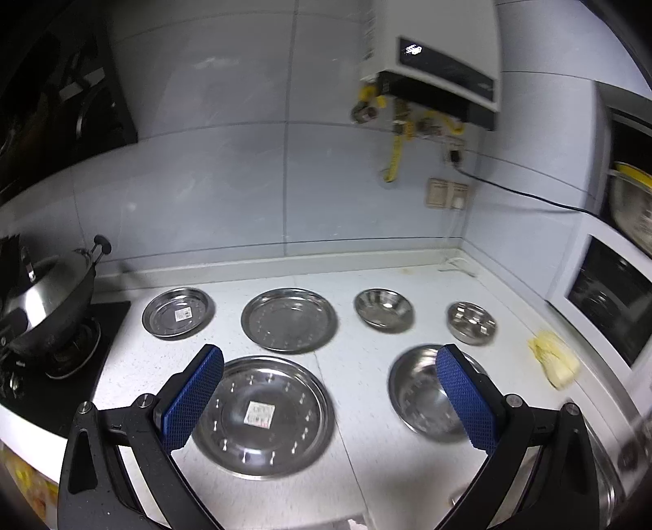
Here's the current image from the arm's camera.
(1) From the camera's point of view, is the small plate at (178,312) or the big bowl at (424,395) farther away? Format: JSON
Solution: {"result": "small plate"}
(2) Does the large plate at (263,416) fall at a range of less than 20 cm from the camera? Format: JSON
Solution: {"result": false}
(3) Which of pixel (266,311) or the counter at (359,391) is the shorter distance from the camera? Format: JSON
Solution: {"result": "counter at (359,391)"}
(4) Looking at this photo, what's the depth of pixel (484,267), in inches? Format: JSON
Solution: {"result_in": 24.2}
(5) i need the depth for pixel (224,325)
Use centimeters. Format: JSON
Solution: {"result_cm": 43.3}
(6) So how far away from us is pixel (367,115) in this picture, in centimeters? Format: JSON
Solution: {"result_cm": 44.1}
